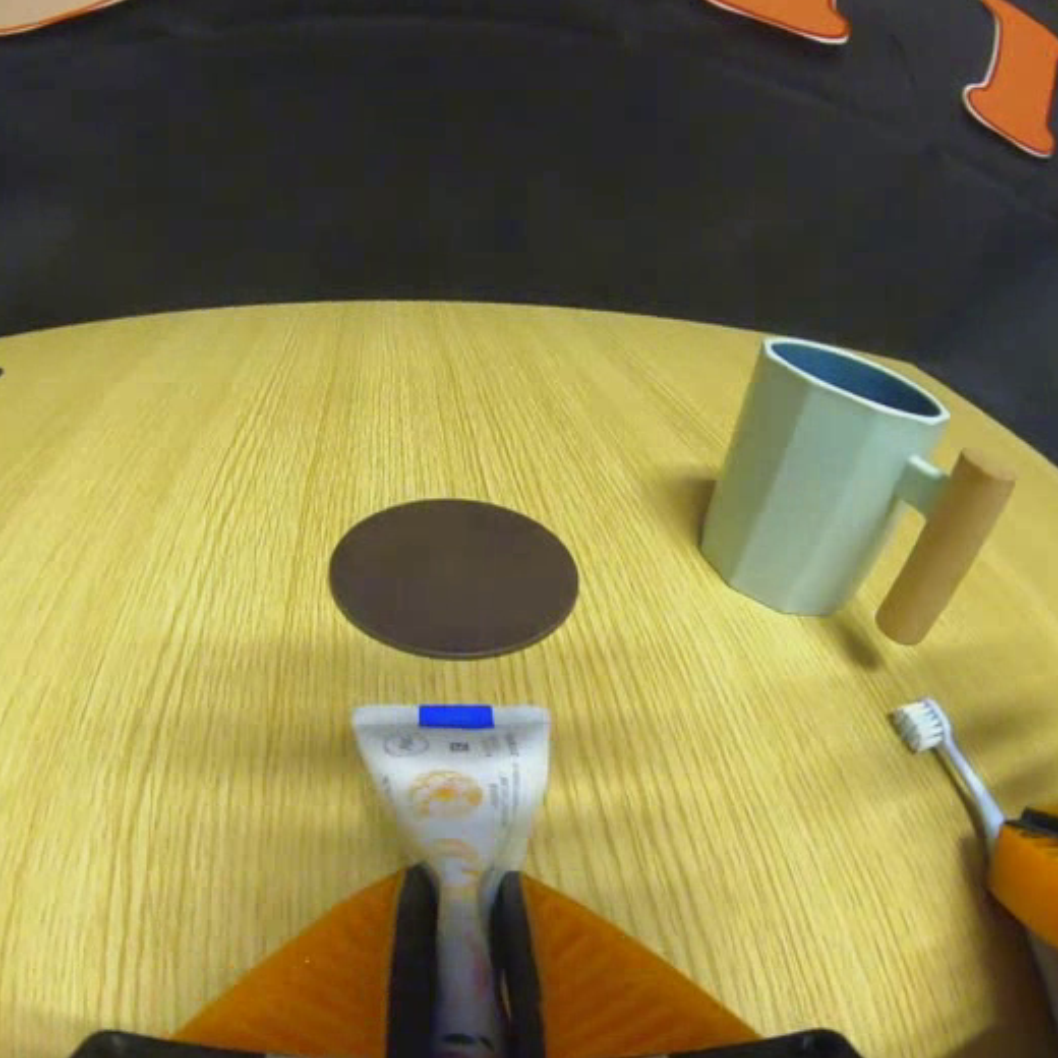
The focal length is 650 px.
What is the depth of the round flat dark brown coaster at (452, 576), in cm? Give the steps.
Physical span ~ 9.3 cm
Opposite edges: (328, 579), (578, 579)
Span in the image = 578 - 328 = 250 px
Distance = focal length * physical span / span in the image = 650 * 9.3 / 250 = 24.2 cm
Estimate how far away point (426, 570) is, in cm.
24.1
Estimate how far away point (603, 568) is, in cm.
25.1
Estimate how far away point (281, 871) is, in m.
0.150
